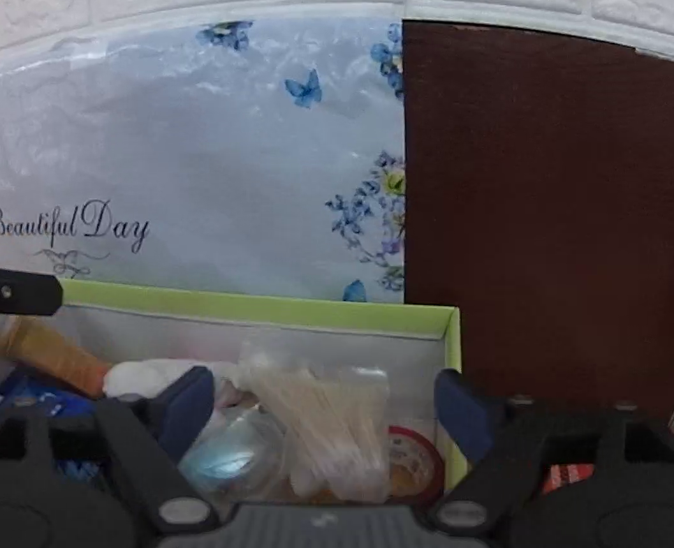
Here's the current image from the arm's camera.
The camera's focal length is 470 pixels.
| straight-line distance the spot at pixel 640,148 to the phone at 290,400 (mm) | Not in the image. |
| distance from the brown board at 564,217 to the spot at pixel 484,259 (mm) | 49 |
